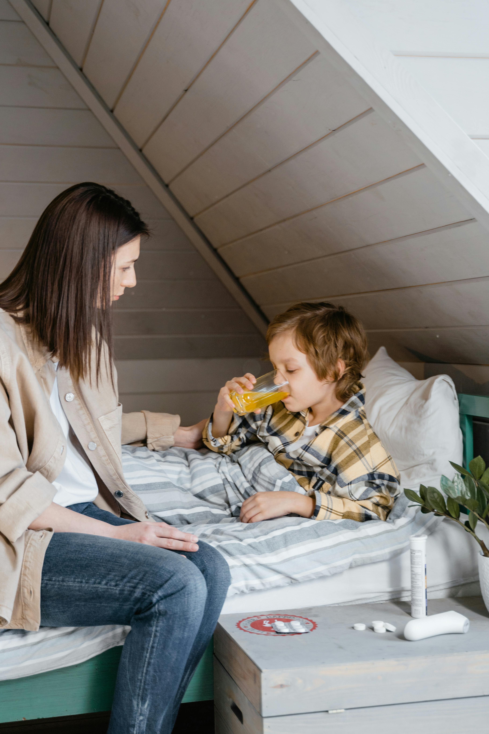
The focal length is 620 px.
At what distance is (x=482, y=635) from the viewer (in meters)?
1.13

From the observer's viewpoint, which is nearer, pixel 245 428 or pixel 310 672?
pixel 310 672

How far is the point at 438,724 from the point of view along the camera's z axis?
104 cm

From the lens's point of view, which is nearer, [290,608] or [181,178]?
[290,608]

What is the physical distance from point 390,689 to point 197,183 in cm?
163

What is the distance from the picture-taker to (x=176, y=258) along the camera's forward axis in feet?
8.35

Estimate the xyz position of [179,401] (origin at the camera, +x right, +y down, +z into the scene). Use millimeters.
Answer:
(-276, 144, 2639)

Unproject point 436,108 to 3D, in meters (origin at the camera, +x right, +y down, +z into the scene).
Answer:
(0.34, -0.45, 1.09)

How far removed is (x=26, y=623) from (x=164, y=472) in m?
0.63

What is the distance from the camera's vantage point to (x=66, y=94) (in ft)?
7.32

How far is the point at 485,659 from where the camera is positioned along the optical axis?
3.47ft

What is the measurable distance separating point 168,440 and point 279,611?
0.66m

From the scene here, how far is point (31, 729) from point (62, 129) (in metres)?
1.91

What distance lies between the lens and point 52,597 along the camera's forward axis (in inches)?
39.8

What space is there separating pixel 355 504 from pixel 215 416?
0.48 m

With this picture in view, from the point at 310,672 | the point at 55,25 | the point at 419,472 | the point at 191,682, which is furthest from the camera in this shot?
the point at 55,25

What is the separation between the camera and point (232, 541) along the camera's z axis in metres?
1.27

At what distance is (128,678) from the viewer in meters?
1.00

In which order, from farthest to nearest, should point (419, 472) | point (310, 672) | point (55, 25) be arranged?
point (55, 25)
point (419, 472)
point (310, 672)

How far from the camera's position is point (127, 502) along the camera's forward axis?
4.32 ft

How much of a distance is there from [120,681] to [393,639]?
1.57 ft

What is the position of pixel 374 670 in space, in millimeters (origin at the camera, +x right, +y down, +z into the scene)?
(213, 495, 1014)
